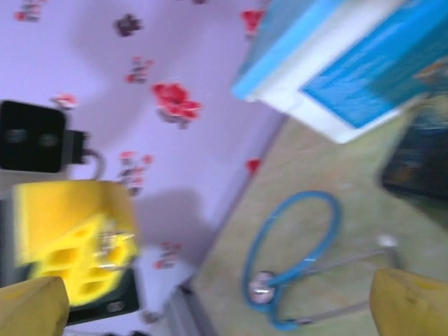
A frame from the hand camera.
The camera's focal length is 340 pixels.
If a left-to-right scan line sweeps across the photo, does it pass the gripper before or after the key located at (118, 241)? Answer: after
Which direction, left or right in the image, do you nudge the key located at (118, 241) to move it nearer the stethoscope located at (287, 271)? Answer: right
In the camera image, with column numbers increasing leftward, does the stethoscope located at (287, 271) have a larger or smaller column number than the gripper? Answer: smaller
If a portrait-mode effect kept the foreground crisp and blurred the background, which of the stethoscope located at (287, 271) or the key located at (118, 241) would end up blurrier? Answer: the stethoscope
